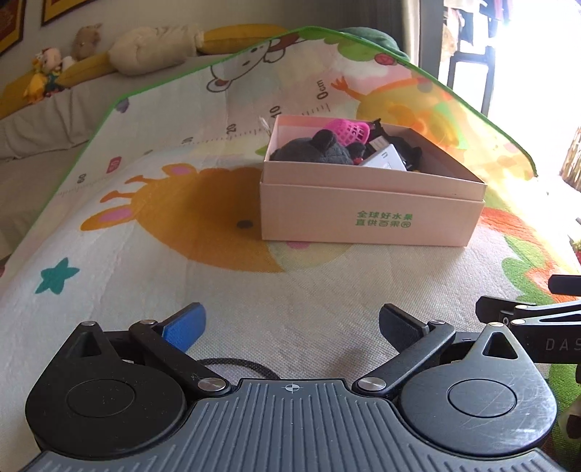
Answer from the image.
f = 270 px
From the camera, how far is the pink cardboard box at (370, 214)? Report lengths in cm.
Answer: Its depth is about 19.5 cm.
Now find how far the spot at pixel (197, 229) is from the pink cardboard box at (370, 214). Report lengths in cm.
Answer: The distance is about 15.0 cm.
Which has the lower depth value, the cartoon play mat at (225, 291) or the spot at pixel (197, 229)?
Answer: Looks like the cartoon play mat at (225, 291).
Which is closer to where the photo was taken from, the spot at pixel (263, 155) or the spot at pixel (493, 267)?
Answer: Going with the spot at pixel (493, 267).
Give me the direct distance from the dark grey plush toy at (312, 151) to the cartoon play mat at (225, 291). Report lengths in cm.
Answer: That's roughly 11.9 cm.
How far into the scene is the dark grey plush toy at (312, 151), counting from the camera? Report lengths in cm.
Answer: Around 19.6 cm.
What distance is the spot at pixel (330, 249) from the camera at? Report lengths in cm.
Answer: About 22.3 cm.
